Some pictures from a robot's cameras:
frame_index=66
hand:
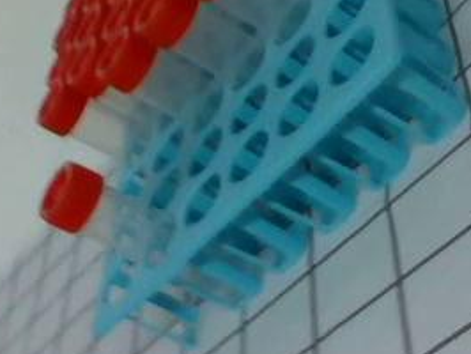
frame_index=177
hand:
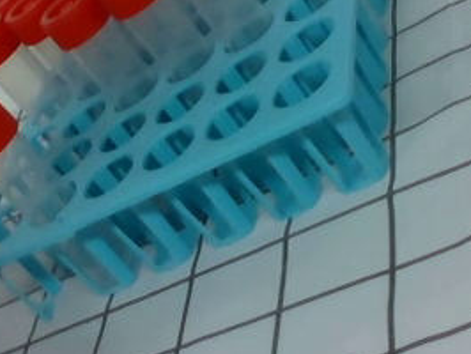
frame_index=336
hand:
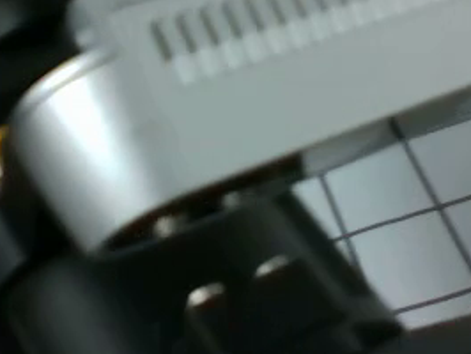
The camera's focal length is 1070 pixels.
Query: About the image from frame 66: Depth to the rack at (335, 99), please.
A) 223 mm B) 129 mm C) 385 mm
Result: C
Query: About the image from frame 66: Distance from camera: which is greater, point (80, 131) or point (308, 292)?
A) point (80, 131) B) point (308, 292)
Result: A
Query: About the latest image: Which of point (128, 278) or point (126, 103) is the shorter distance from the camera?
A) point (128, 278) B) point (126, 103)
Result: B
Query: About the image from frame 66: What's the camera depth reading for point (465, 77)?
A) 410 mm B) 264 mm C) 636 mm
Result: A
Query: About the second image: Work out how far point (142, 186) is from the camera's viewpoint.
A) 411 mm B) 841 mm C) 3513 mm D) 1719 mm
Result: A
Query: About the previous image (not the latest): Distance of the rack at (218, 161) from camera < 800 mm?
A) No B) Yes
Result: B
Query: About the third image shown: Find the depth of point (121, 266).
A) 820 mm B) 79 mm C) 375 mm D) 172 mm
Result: D
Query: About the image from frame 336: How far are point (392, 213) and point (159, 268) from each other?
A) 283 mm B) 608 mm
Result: A
